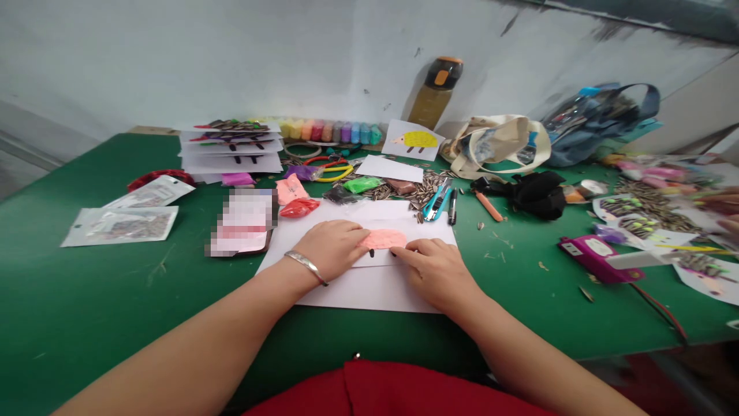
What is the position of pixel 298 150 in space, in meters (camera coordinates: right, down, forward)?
(-0.174, -0.192, 0.450)

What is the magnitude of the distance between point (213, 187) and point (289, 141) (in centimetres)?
23.2

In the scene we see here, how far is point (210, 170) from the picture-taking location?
1.091 ft

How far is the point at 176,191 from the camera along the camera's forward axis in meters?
0.311

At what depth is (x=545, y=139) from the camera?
40.6 cm

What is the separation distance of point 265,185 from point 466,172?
0.466 meters

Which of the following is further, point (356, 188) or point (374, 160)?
point (374, 160)

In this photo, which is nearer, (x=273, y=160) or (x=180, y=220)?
(x=180, y=220)

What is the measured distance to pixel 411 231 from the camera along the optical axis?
32.0 centimetres

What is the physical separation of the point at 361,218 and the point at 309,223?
0.092m

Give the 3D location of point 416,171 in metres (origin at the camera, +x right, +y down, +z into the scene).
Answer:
(0.117, -0.116, 0.428)

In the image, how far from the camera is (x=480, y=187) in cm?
39.7

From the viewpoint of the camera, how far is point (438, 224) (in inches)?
13.39

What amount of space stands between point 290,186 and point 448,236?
326mm

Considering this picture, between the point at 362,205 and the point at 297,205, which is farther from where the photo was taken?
the point at 362,205

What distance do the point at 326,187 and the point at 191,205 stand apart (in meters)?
0.235

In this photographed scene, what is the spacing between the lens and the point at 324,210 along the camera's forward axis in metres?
0.329

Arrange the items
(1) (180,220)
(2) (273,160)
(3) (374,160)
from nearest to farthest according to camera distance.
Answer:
(1) (180,220), (2) (273,160), (3) (374,160)

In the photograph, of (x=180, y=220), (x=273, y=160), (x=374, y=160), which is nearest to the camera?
(x=180, y=220)

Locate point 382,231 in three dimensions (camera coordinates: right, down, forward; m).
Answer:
(0.025, 0.054, 0.312)

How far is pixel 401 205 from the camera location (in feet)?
1.184

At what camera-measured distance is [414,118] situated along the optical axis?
0.434 metres

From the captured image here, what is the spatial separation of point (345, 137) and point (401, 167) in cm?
17.7
